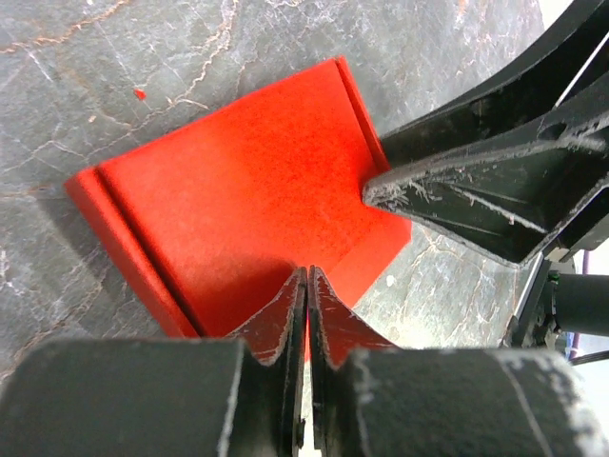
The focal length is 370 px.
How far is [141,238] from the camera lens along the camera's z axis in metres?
0.111

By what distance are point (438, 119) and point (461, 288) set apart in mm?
159

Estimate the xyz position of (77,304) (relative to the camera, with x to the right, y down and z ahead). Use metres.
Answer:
(-0.076, 0.024, 0.121)

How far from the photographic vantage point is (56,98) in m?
0.120

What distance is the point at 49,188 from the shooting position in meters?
0.118

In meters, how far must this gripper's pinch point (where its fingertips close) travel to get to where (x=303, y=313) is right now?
0.040

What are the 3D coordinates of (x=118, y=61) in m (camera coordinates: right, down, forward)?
(-0.069, -0.061, 0.133)

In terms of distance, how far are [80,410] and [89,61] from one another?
134 mm

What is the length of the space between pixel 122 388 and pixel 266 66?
173 mm

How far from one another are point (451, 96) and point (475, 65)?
0.210ft

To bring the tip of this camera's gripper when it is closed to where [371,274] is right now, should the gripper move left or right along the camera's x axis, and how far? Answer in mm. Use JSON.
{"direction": "right", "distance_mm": 32}

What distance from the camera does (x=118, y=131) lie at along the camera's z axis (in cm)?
13.2

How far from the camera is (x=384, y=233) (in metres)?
0.192

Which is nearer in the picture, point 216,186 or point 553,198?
point 216,186

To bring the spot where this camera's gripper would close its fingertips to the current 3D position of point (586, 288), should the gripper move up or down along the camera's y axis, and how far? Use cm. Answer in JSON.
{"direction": "down", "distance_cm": 4.0}

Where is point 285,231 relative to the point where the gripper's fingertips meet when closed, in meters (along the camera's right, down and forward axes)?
(-0.007, -0.019, -0.002)

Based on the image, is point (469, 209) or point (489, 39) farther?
point (489, 39)

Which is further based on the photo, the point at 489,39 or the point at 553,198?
the point at 489,39

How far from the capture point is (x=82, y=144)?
125 millimetres

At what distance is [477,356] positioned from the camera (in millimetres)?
33

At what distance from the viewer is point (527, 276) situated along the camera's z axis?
0.391m

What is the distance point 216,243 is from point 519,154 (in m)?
0.119

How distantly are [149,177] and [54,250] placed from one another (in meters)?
0.040

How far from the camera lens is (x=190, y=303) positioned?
4.66 inches

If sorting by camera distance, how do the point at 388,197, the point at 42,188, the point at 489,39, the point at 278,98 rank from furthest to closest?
the point at 489,39
the point at 388,197
the point at 278,98
the point at 42,188

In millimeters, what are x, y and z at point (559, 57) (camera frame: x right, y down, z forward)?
(106, -73, 156)

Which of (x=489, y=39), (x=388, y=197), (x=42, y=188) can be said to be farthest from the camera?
(x=489, y=39)
